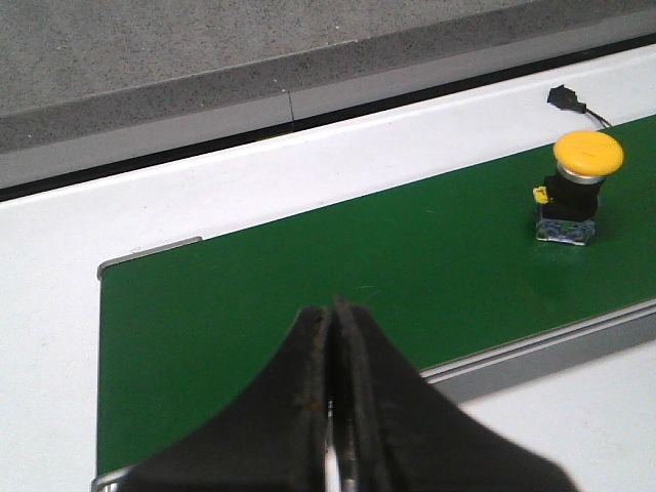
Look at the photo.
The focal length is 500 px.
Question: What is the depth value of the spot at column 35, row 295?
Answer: 0.447 m

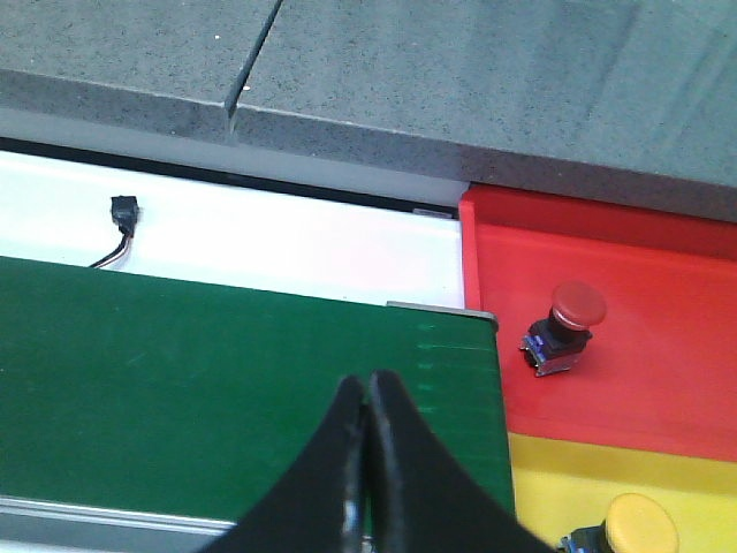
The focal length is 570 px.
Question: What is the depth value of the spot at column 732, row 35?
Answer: 0.713 m

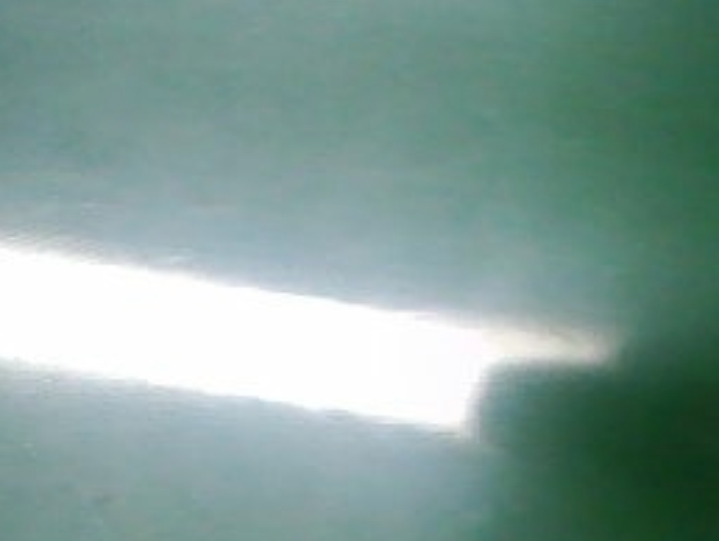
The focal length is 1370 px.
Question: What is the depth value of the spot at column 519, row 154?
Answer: 0.207 m

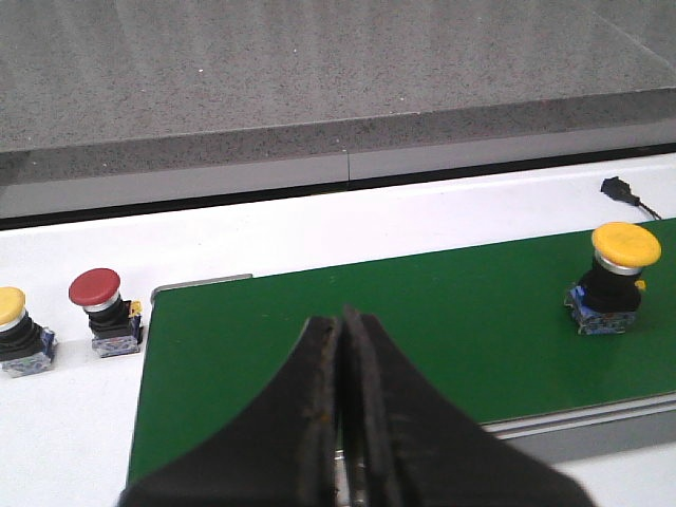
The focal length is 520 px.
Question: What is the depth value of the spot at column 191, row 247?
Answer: 0.542 m

